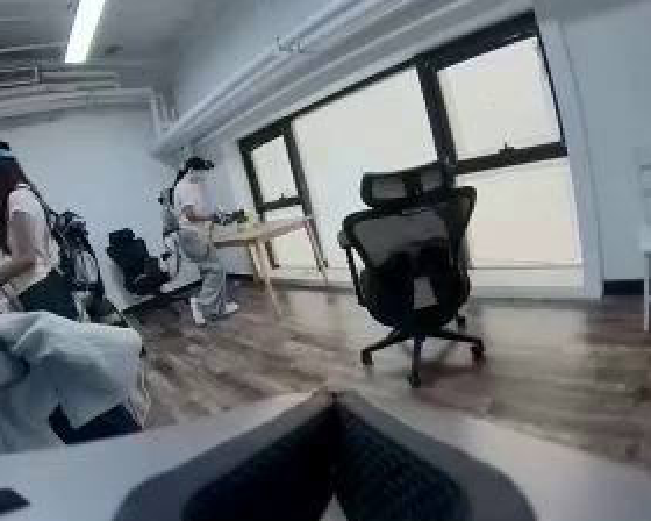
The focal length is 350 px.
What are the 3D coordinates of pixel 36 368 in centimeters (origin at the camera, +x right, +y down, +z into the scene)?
(-20.3, 8.0, 20.5)

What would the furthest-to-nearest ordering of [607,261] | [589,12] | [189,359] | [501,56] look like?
1. [189,359]
2. [501,56]
3. [607,261]
4. [589,12]

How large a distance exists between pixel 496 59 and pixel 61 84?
14.217ft

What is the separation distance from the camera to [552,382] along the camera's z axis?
1.32 metres

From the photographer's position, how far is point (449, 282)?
1.49 metres

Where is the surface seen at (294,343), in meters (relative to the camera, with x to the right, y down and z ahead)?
(-0.219, 0.578, 2.430)

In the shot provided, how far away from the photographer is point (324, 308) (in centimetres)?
294.7

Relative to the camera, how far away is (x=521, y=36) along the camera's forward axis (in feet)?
5.75

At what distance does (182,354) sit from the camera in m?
2.65

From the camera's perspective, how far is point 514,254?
237.9 cm

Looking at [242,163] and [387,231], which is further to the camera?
[242,163]

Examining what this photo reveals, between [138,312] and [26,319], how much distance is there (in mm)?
4520

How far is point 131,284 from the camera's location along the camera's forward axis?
3769mm

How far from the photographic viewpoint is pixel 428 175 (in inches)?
45.07

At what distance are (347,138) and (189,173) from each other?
57.53 inches

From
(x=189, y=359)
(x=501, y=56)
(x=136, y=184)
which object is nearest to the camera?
(x=501, y=56)

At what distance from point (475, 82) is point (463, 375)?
1.90 metres

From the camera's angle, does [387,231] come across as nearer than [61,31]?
Yes

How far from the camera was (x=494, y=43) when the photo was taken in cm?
188.4

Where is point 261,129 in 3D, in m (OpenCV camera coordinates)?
(-0.737, -1.486, 3.776)

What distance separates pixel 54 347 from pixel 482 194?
2.61 m

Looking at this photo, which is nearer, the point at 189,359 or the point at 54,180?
the point at 189,359

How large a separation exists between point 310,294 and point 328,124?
1.65 meters
